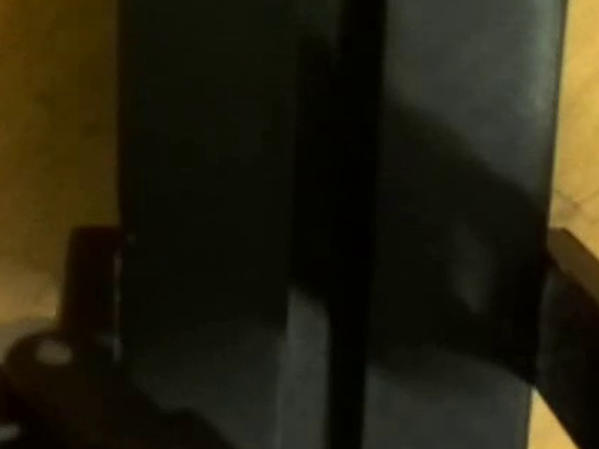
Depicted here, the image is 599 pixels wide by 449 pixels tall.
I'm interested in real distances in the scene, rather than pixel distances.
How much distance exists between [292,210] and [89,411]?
0.177ft

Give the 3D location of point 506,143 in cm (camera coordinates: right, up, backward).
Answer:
(2.9, 1.2, -15.6)

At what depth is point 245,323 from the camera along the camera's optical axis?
158 millimetres

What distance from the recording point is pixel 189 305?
15.6cm

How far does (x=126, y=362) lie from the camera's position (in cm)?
15.8

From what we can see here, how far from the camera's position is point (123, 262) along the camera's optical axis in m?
0.148

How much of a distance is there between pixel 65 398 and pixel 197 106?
52 millimetres

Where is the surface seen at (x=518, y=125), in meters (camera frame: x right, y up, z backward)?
(0.030, 0.014, -0.155)

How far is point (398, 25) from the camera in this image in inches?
5.84

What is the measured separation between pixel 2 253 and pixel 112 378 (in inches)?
2.76

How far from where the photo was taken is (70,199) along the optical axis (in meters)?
0.179

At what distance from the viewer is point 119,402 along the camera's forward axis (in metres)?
0.109

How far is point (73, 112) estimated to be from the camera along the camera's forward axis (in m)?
0.174

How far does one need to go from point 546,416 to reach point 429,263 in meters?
0.074

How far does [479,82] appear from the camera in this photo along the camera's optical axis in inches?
5.99

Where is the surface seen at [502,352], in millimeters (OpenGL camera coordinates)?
(29, -19, -165)

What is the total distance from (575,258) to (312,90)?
0.144 feet
